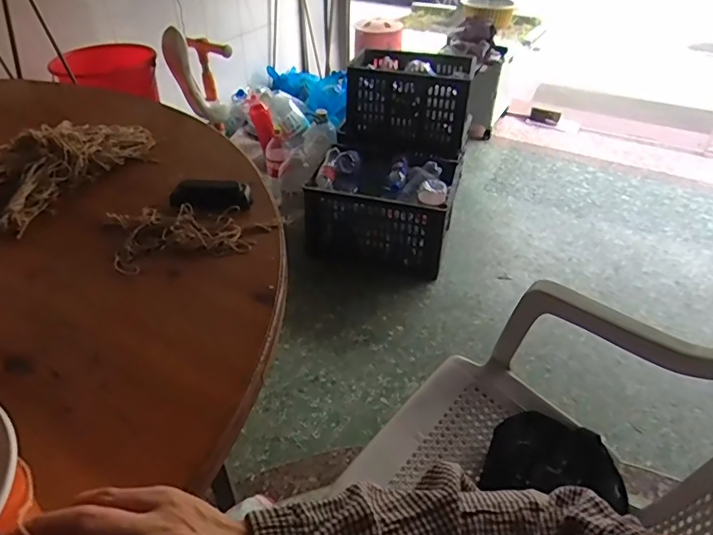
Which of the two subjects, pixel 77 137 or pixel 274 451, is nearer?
pixel 77 137

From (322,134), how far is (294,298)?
2.465 feet

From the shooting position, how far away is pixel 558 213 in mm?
2100

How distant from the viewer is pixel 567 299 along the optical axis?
822 millimetres

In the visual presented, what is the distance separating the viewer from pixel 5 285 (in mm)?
594

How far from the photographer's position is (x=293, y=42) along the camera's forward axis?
8.878 feet

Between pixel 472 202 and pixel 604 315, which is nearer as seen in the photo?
pixel 604 315

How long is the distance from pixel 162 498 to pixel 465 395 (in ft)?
2.287

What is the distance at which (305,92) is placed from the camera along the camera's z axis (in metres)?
2.594

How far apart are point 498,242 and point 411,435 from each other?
1.170 m

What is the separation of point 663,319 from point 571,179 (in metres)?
0.824

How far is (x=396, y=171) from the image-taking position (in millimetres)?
1769

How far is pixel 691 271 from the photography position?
183.2cm

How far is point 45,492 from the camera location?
405mm

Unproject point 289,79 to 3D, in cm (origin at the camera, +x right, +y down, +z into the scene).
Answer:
(-34.0, -95.7, 264.0)

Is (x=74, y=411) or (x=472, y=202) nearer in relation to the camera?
(x=74, y=411)

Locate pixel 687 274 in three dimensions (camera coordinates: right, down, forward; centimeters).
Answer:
(116.4, 2.3, 181.8)

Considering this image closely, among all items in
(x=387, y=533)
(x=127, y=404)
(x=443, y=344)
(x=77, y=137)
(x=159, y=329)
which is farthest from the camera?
(x=443, y=344)

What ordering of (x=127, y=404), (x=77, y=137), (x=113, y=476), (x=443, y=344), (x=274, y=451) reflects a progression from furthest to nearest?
1. (x=443, y=344)
2. (x=274, y=451)
3. (x=77, y=137)
4. (x=127, y=404)
5. (x=113, y=476)

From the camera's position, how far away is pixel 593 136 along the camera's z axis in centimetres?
260.2

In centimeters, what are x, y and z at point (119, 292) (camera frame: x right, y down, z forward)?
(-26.2, 2.8, 57.2)

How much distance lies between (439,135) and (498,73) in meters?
0.613

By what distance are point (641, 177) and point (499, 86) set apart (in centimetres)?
75.9
